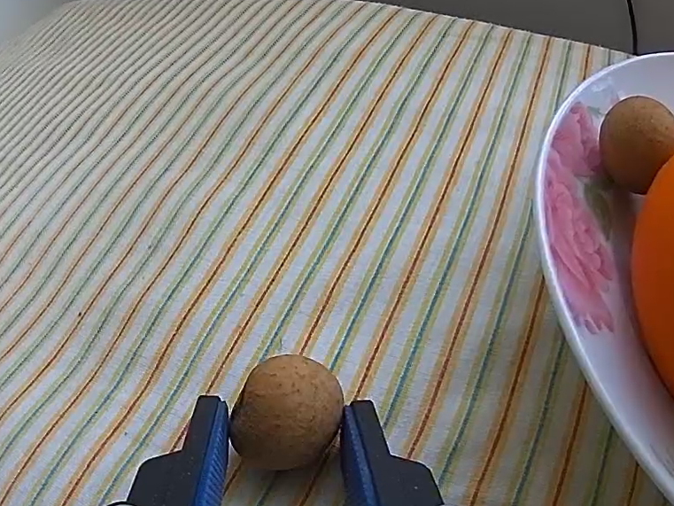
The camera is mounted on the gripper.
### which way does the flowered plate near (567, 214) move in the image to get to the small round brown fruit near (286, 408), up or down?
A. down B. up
A

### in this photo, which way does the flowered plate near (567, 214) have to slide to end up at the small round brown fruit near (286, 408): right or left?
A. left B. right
A

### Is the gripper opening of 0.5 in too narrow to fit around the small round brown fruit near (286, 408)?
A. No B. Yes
B

